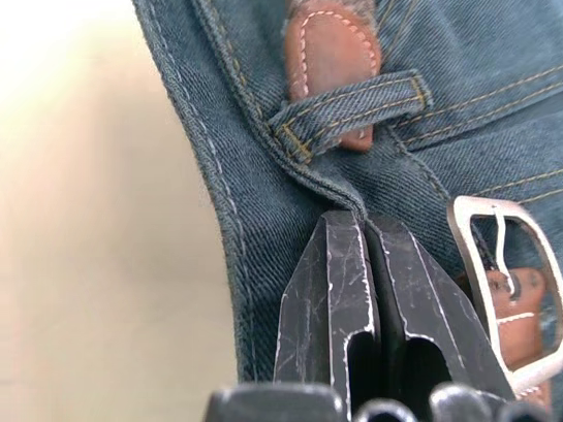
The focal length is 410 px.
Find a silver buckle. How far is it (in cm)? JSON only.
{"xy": [465, 207], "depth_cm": 9.8}
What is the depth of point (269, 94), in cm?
10.1
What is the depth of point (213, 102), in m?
0.10
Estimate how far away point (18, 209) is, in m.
0.09
